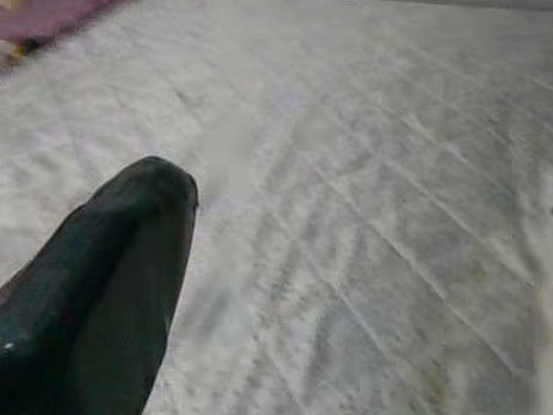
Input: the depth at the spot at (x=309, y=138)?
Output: 855 millimetres.
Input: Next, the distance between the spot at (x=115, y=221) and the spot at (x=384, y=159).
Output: 747 millimetres.
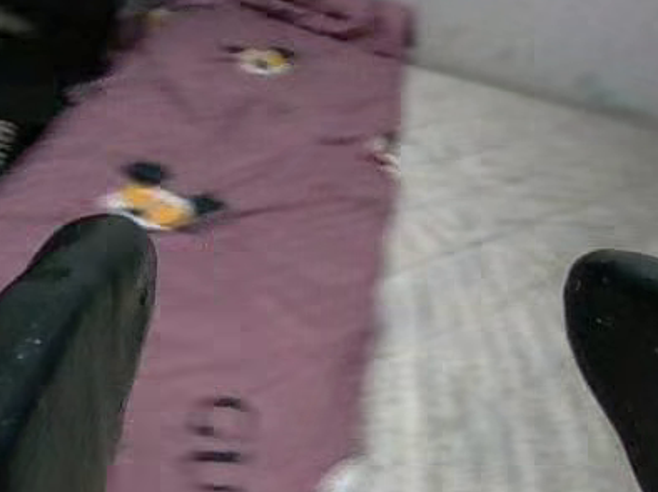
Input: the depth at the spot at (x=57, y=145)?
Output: 823 millimetres.
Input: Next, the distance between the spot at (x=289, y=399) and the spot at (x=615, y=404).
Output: 480 millimetres.
